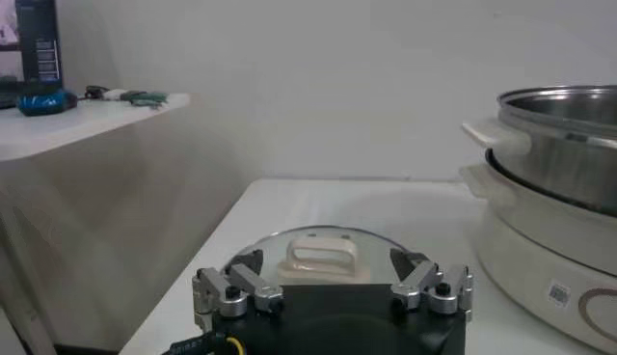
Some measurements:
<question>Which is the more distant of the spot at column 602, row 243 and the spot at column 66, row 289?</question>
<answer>The spot at column 66, row 289</answer>
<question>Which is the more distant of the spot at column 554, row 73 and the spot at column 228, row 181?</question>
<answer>The spot at column 228, row 181</answer>
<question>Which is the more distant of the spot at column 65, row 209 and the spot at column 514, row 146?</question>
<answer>The spot at column 65, row 209</answer>
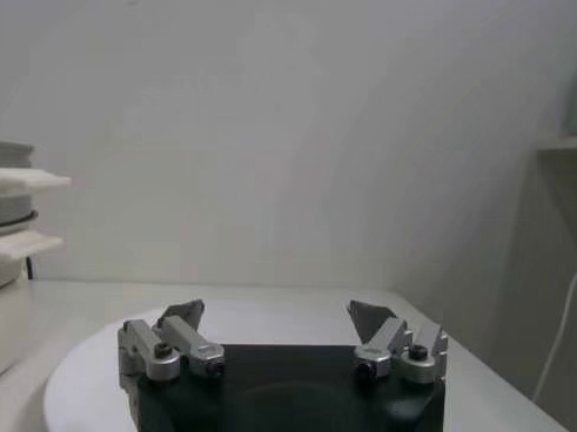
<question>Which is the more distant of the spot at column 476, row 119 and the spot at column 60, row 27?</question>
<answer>The spot at column 476, row 119</answer>
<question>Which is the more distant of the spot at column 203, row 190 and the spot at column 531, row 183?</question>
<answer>The spot at column 531, row 183</answer>
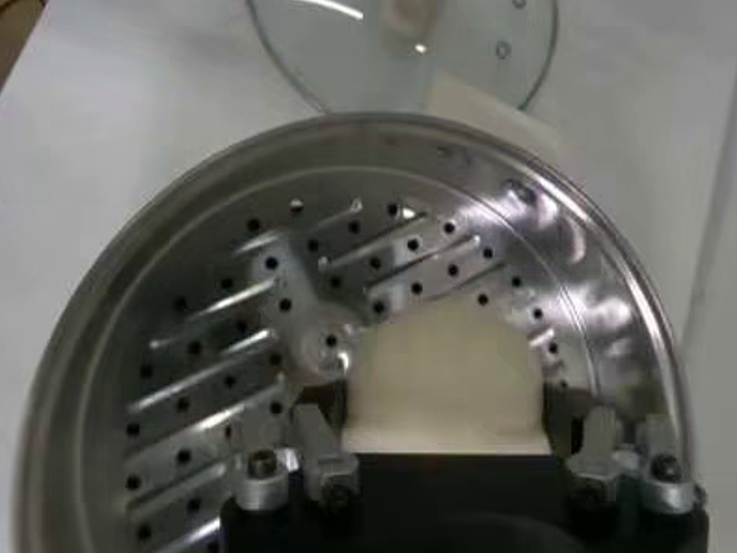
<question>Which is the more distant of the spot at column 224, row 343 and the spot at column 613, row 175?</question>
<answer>The spot at column 613, row 175</answer>
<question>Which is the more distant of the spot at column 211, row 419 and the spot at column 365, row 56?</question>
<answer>The spot at column 365, row 56</answer>
